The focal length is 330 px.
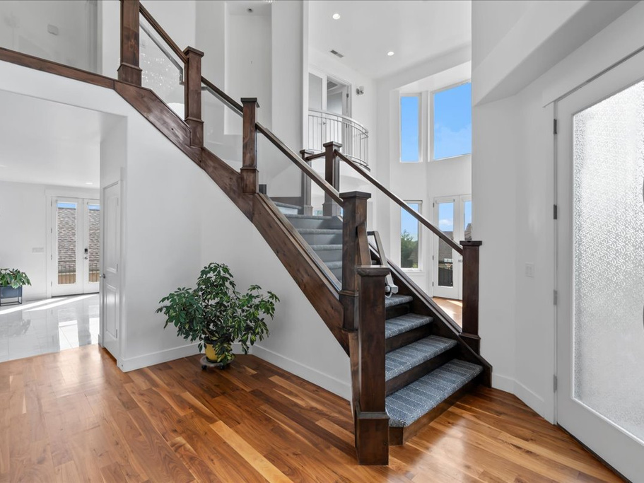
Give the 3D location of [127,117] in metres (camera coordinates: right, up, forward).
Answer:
(-1.91, 1.21, 3.27)

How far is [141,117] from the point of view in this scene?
3364 millimetres

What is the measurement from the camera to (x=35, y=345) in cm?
396

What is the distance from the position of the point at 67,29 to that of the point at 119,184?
267 cm

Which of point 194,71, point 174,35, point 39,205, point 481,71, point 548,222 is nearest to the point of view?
point 548,222

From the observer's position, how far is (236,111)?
386 centimetres

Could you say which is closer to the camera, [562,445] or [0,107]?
[562,445]

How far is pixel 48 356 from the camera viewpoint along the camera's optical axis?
356 cm

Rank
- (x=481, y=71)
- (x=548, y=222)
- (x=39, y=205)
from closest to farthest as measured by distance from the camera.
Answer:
(x=548, y=222) → (x=481, y=71) → (x=39, y=205)

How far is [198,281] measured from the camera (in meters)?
3.40

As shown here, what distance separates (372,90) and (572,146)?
6787mm

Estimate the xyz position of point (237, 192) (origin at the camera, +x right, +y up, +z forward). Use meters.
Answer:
(-0.88, 0.51, 3.49)

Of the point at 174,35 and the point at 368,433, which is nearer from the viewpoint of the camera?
the point at 368,433

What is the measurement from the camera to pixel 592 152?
2109 millimetres

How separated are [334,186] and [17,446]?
3.72 m

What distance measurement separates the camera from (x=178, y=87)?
15.2 ft

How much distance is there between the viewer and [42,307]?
6.21 metres

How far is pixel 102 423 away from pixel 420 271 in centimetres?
657

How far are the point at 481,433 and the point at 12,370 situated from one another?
413 centimetres

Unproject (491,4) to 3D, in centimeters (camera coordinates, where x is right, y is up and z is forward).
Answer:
(137, 191, 270)

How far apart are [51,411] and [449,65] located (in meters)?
8.35

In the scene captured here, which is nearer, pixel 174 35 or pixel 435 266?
pixel 174 35

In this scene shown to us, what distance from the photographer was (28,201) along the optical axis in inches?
275
